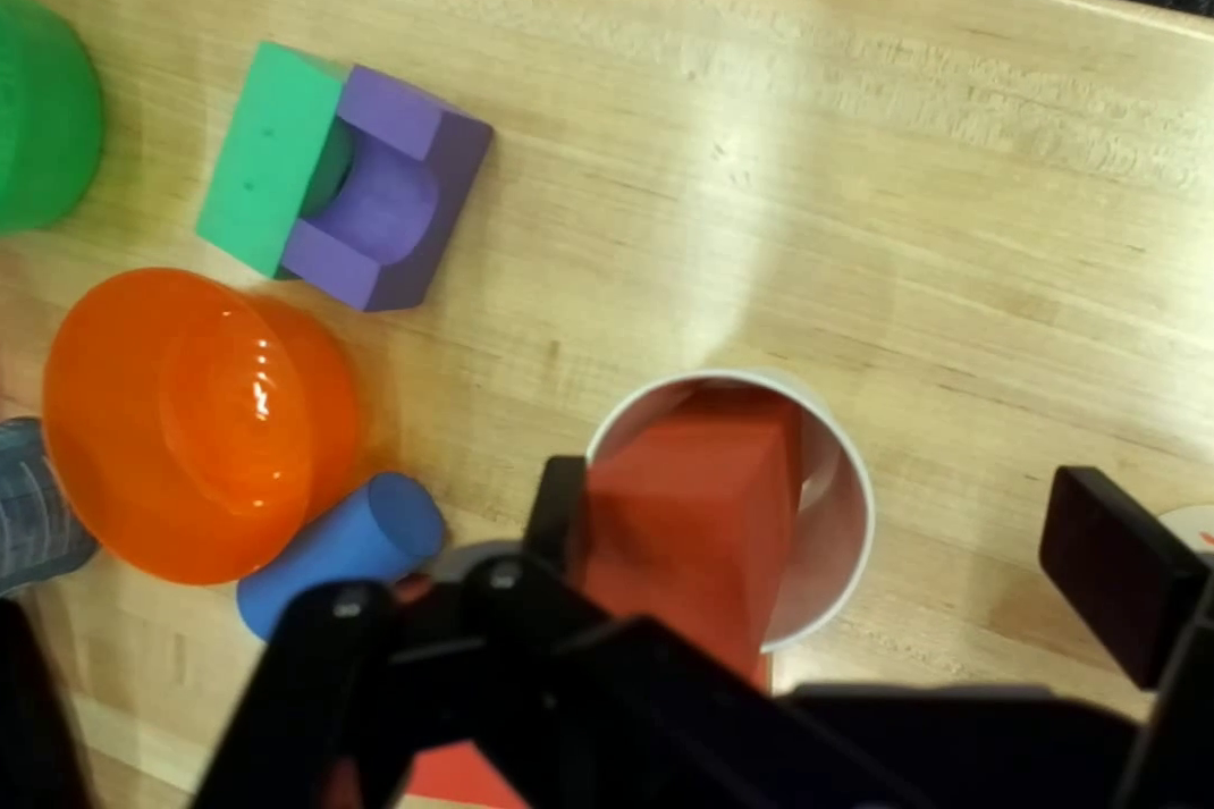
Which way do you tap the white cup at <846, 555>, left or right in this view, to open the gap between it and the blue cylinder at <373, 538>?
right

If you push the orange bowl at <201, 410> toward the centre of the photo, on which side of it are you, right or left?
left

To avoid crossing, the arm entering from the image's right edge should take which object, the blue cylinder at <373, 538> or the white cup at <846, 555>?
the white cup

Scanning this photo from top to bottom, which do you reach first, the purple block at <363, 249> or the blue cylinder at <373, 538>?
the purple block

